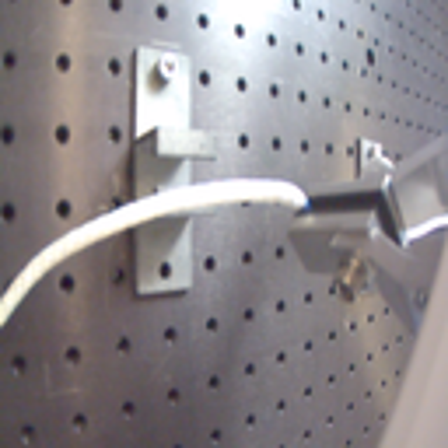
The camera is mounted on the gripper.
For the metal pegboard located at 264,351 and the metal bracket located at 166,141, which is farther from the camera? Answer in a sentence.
Between the metal pegboard located at 264,351 and the metal bracket located at 166,141, the object deeper in the scene is the metal pegboard.
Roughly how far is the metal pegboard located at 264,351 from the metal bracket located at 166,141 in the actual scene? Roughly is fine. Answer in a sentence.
A string stretched from the metal pegboard located at 264,351 to the metal bracket located at 166,141 would measure 114 millimetres.
